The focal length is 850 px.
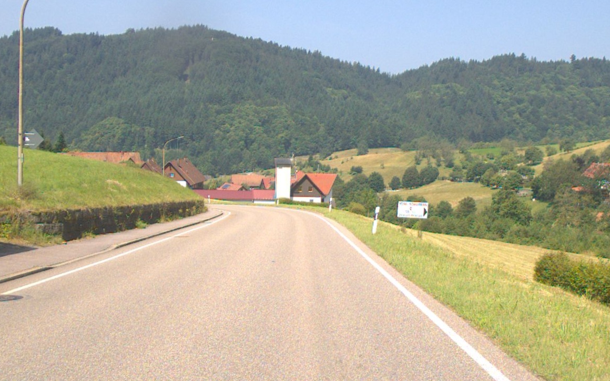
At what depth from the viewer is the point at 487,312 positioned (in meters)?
10.5

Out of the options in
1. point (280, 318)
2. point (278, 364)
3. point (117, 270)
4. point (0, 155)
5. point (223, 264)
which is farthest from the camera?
point (0, 155)

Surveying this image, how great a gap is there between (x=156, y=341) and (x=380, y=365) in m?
2.58

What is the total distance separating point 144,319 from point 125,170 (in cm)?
3822

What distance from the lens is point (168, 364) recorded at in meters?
7.56

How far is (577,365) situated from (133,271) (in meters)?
11.0

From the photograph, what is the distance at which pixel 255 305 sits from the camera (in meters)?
11.7

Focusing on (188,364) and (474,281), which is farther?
(474,281)

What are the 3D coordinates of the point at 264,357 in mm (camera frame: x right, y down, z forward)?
(-381, 1494, 7967)

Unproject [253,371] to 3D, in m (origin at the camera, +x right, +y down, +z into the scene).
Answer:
(-0.45, 1.51, 7.45)

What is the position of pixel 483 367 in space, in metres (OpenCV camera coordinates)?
(1.59, 1.50, 7.51)

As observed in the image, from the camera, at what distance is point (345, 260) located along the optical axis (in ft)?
63.2

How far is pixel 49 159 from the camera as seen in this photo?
39080 mm

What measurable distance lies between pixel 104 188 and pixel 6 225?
11523 millimetres

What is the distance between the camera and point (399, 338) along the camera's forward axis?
9.03 meters

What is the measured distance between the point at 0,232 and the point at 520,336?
54.1 feet

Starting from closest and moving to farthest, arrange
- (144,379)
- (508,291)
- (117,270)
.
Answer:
(144,379) < (508,291) < (117,270)

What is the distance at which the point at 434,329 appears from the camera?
9.65m

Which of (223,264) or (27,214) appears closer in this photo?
(223,264)

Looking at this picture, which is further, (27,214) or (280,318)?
(27,214)

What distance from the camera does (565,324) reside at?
29.6 feet

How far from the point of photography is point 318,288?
13771 millimetres

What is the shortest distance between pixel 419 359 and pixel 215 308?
4.05 m
